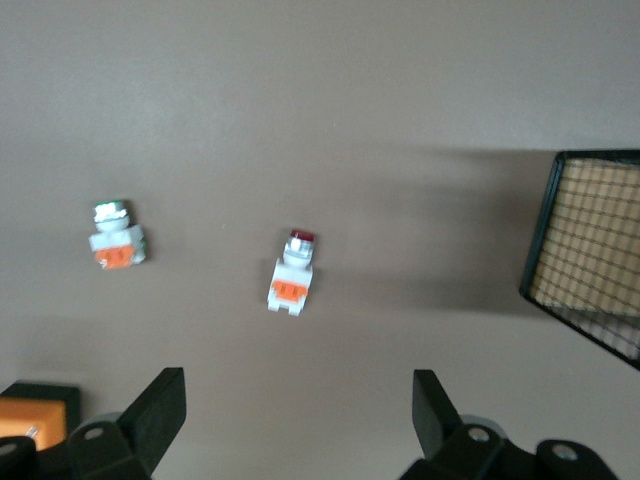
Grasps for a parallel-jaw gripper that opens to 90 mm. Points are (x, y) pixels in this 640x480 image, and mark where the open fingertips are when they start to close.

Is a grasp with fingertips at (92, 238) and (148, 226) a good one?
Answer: Yes

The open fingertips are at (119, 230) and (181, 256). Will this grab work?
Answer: No

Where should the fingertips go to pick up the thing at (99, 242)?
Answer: [[78, 228], [169, 248]]

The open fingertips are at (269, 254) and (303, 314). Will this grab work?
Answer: Yes

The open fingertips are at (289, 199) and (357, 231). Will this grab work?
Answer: No

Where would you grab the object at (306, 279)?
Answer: [[266, 262], [320, 276]]

